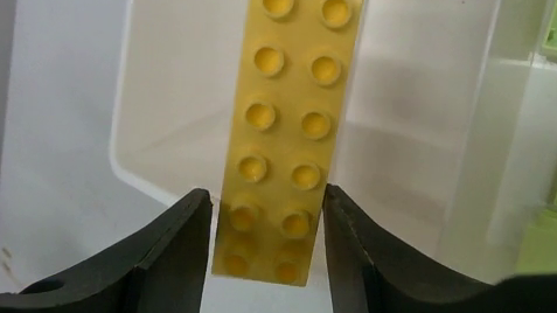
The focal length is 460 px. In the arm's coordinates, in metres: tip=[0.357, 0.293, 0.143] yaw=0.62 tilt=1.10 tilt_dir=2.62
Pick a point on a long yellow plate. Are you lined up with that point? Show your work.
Long yellow plate: at (292, 65)
Spot straight below the gripper: (266, 197)
Error right in the image ≈ 0.020 m
Error up in the image ≈ 0.038 m
Image right, in the arm's axes = (cos(yaw), sin(yaw)) = (cos(0.62), sin(0.62)) = (0.814, 0.581)
Image up, in the arm's axes = (-sin(yaw), cos(yaw)) = (-0.581, 0.814)
Move = error right * image right + error up * image up = 0.020 * (0.814, 0.581) + 0.038 * (-0.581, 0.814) = (-0.006, 0.043) m
Target = tip + move = (0.357, 0.293) + (-0.006, 0.043) = (0.351, 0.336) m
Distance to move = sqrt((-0.006)^2 + 0.043^2) = 0.043 m
Lined up (within 0.02 m)? 0.043 >= 0.02, so no
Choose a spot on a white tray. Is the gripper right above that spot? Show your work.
White tray: at (129, 99)
Spot straight below the gripper: (266, 197)
Error right in the image ≈ -0.118 m
Error up in the image ≈ 0.048 m
Image right, in the arm's axes = (cos(yaw), sin(yaw)) = (cos(0.62), sin(0.62)) = (0.814, 0.581)
Image up, in the arm's axes = (-sin(yaw), cos(yaw)) = (-0.581, 0.814)
Move = error right * image right + error up * image up = -0.118 * (0.814, 0.581) + 0.048 * (-0.581, 0.814) = (-0.124, -0.029) m
Target = tip + move = (0.357, 0.293) + (-0.124, -0.029) = (0.233, 0.264) m
Distance to move = sqrt((-0.124)^2 + (-0.029)^2) = 0.127 m
Lined up (within 0.02 m)? 0.127 >= 0.02, so no
